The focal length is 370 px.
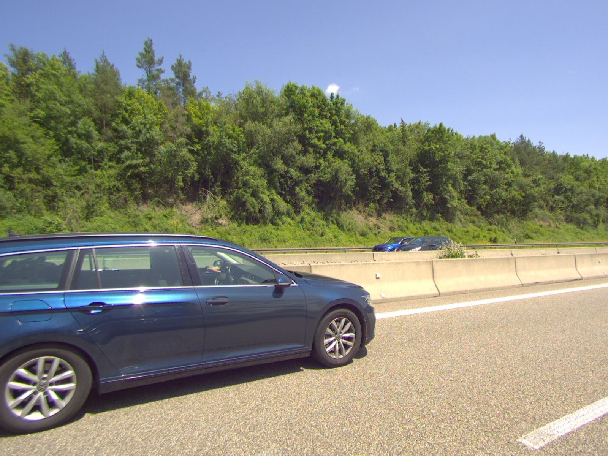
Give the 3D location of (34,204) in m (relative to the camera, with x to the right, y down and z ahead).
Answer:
(-20.18, -1.72, 27.44)

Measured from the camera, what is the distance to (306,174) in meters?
41.6

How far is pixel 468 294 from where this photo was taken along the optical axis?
8.75 m

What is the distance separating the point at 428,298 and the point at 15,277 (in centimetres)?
742

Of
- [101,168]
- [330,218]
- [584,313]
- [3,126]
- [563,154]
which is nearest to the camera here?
[584,313]

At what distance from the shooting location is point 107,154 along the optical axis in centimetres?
3267

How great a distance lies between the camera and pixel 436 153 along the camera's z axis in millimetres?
50748

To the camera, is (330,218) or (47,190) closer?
(47,190)

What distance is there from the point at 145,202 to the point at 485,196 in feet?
164

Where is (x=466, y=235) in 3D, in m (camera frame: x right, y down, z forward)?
(21.76, 0.95, 50.70)

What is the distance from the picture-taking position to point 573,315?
22.4ft

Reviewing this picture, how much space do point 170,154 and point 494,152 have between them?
54.3 meters

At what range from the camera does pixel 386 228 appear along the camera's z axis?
4488 cm

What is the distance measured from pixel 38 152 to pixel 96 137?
4.98 metres

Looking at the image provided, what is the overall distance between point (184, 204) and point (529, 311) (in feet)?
107

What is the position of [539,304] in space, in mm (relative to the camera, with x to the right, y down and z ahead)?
(4856, 1521, 7858)

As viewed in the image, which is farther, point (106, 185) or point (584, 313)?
point (106, 185)

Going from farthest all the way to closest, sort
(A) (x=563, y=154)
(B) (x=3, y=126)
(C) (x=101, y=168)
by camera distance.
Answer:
(A) (x=563, y=154) > (C) (x=101, y=168) > (B) (x=3, y=126)

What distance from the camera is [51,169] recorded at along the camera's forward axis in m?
28.3

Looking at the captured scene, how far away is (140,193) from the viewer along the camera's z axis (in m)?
34.0

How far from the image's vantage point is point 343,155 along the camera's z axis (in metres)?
47.1

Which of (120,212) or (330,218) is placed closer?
(120,212)

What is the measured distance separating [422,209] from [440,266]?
4144cm
